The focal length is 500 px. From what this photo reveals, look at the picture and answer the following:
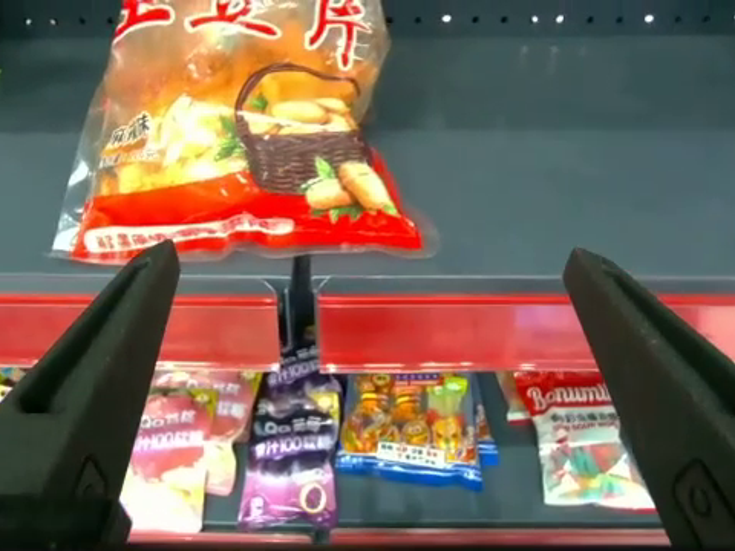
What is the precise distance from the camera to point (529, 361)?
0.778 ft

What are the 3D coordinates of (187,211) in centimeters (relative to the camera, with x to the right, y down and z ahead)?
(-8.4, -3.0, 23.1)

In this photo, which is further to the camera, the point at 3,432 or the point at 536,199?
the point at 536,199

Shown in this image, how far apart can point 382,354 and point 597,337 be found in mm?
128

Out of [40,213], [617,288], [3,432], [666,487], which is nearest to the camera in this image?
[3,432]

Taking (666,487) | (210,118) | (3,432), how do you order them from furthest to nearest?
(210,118)
(666,487)
(3,432)

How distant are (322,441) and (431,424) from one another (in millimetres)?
120

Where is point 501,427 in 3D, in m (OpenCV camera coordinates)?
(0.153, 0.174, 0.579)

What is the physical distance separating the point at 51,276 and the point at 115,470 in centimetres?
17.9

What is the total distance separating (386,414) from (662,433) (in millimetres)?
477

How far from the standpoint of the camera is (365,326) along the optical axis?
22.8 centimetres

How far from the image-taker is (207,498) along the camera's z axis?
520 mm

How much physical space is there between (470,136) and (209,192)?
16.7cm

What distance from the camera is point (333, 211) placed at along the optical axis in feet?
0.78

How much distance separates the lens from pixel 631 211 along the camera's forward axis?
0.887ft

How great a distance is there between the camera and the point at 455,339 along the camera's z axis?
23.2cm

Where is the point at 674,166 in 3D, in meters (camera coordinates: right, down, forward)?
(0.178, -0.063, 0.301)

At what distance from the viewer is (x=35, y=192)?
0.880 feet

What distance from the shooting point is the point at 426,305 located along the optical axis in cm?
22.7

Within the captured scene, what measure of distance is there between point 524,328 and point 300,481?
37.6 centimetres

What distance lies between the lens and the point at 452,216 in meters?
0.26

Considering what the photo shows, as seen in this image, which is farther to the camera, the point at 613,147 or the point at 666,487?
the point at 613,147

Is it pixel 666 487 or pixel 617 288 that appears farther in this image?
pixel 617 288
